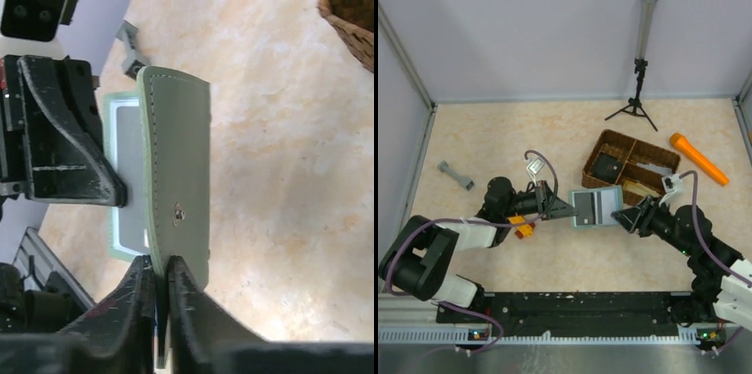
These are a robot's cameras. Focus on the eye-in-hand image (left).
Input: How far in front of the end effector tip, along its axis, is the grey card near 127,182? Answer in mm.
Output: Estimated 81 millimeters.
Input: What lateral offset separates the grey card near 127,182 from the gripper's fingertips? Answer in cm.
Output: 2.3 centimeters to the left, approximately.
